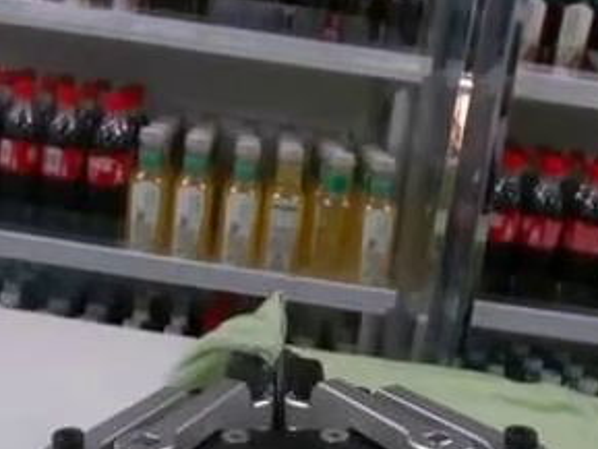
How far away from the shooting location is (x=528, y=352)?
130.1cm

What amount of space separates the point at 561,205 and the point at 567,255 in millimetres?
79

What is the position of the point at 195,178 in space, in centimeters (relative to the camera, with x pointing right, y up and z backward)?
(-16.2, 7.1, -104.8)

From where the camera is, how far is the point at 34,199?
1.037m

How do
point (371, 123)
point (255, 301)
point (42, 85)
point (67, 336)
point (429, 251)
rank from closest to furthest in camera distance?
point (67, 336) → point (429, 251) → point (42, 85) → point (255, 301) → point (371, 123)

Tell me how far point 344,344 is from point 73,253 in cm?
52.8

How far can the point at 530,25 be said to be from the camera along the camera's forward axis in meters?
1.090

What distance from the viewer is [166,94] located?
1342mm

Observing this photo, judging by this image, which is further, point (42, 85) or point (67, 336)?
point (42, 85)

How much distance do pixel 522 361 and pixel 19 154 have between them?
929mm

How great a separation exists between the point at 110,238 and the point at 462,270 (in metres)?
0.527

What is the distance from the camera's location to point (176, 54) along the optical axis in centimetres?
132.4

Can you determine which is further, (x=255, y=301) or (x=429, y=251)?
(x=255, y=301)

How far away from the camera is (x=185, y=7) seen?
1044 millimetres

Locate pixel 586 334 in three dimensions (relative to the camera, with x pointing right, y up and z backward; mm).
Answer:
(436, -166, -1096)

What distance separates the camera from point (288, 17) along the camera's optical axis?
104.8 centimetres

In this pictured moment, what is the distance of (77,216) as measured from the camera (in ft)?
3.435

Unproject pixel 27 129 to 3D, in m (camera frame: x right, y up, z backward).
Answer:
(-0.419, 0.146, -1.012)

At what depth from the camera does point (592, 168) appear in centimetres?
111.6

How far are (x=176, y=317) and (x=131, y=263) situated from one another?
0.216 meters

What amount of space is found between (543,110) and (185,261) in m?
0.788

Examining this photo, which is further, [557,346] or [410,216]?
[557,346]

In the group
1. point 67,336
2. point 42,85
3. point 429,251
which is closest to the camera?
point 67,336
